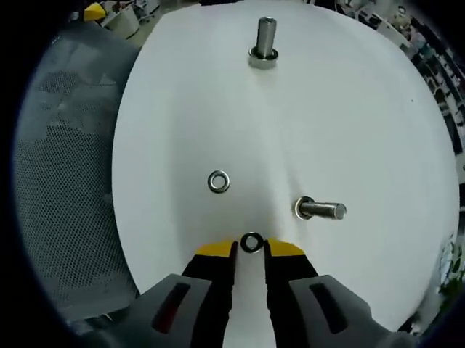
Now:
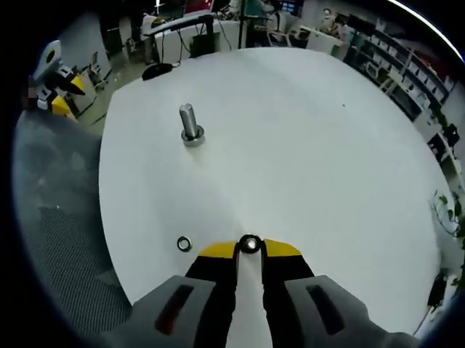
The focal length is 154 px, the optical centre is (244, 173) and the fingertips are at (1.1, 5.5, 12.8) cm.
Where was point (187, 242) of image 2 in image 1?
[222, 179]
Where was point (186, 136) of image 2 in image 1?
[254, 54]
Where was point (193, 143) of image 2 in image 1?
[261, 65]
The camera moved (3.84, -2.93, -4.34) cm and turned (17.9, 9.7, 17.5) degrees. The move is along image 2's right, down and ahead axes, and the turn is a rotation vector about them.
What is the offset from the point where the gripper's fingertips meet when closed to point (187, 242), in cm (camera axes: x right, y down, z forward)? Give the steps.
Match in image 1: (222, 179)
Lens distortion: too large to triangulate
Depth by eye: about 16.2 cm
Right of the camera: about -6.8 cm
Down from the camera: about 8.2 cm
Offset = (right, down, depth) - fingertips = (-6.8, 8.2, 16.2) - (1.1, 5.5, 12.8) = (-7.9, 2.7, 3.4) cm
Between the fingers? no
